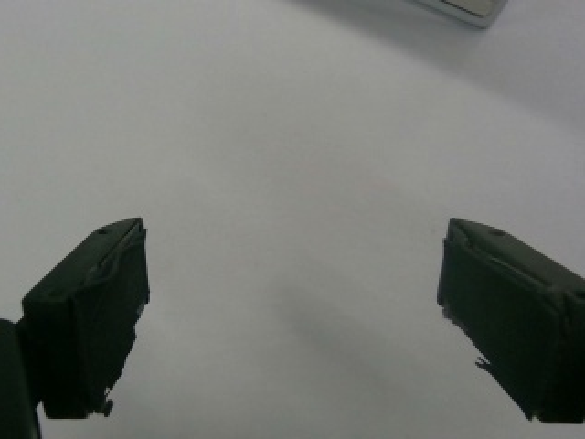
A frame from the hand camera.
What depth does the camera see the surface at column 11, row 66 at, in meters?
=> 0.189 meters
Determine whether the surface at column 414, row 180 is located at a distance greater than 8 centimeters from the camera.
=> yes
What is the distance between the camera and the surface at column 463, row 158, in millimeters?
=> 188 millimeters
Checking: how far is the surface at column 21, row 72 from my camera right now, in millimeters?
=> 188 millimeters
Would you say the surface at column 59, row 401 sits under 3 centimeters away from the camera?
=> no
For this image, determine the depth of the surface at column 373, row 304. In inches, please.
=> 6.3 inches
